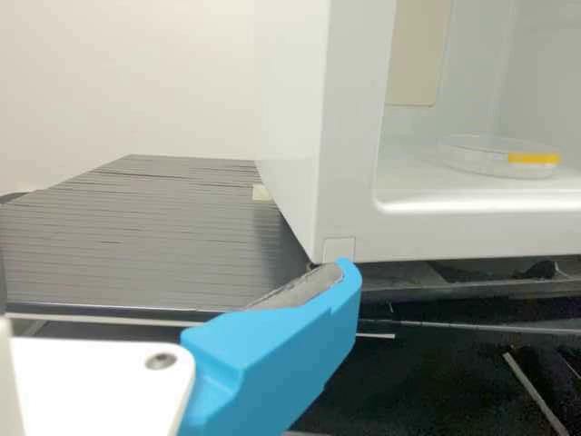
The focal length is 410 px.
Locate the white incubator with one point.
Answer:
(472, 228)

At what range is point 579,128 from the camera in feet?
1.18

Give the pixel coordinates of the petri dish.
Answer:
[500, 156]
